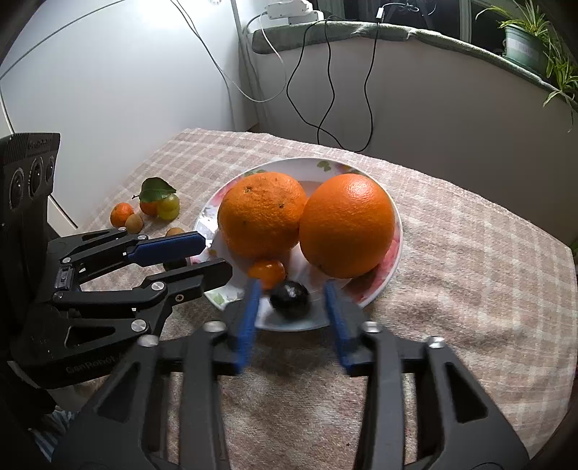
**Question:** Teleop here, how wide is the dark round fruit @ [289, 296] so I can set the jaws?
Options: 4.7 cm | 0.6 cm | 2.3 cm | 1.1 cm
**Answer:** 2.3 cm

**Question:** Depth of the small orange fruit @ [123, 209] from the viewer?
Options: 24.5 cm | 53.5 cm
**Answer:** 24.5 cm

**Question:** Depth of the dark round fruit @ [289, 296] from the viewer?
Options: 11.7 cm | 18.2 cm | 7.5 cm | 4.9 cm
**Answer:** 11.7 cm

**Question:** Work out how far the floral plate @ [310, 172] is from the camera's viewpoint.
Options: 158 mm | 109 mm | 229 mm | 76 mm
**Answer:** 229 mm

